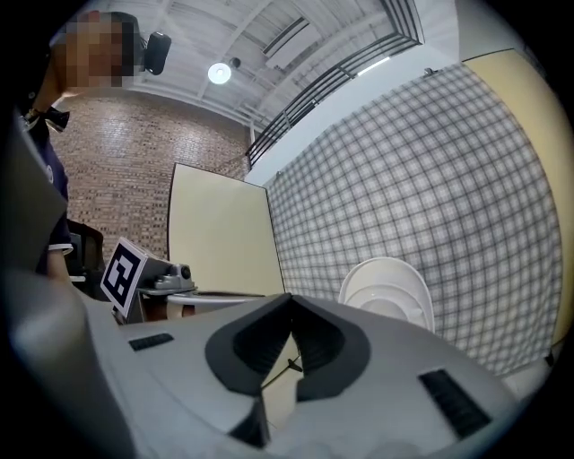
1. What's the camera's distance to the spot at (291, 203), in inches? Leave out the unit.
41.9
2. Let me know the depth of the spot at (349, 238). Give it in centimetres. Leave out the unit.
69.6
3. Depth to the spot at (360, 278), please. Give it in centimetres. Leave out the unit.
46.1
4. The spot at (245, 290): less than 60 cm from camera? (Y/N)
N
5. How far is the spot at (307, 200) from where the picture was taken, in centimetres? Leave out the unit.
93.3
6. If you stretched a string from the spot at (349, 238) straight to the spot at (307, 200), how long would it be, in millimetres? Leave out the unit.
401
